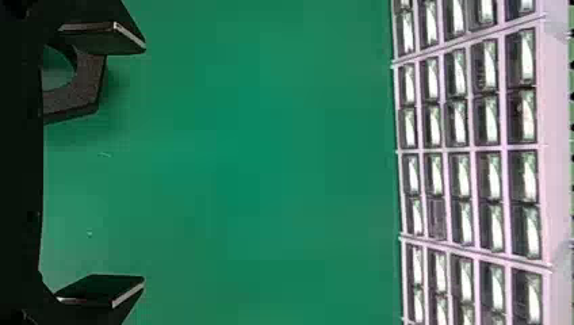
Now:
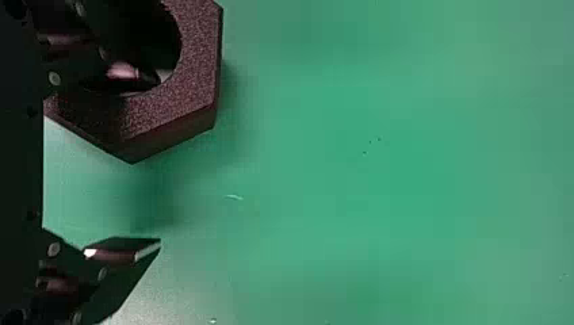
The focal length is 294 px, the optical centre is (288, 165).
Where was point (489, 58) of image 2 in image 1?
[293, 76]
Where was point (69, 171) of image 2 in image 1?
out of view
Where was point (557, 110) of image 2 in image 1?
[333, 112]
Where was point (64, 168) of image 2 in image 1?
out of view
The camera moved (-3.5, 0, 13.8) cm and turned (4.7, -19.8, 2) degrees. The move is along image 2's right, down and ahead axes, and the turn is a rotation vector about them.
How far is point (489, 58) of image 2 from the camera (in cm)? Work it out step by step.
In image 1: (293, 76)
Lens distortion: small
Without the rotation = (293, 76) rotated by (-4.7, 19.8, -2) degrees = (395, 95)
Parallax in x = 395 - 489 = -94 px
Pixels from centre = 395 - 288 = 107 px
Depth = (focal length * move right - pixels from centre * move ahead) / parallax = (294 * (-3.5) - 107 * 13.8) / (-94) = (-1029 - 1476.6) / (-94) = -2505.6 / (-94) = 26.7 cm
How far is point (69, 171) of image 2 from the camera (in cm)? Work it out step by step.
In image 1: out of view, so can't triangulate
Depth: about 18.2 cm
